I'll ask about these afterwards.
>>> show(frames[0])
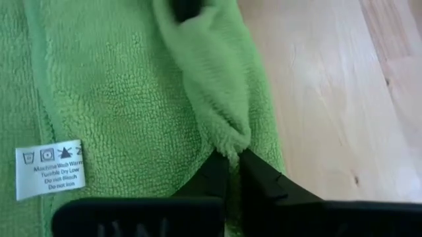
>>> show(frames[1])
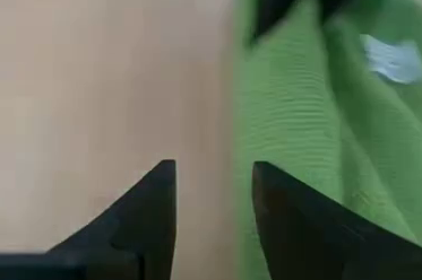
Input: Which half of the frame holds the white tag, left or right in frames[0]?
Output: left
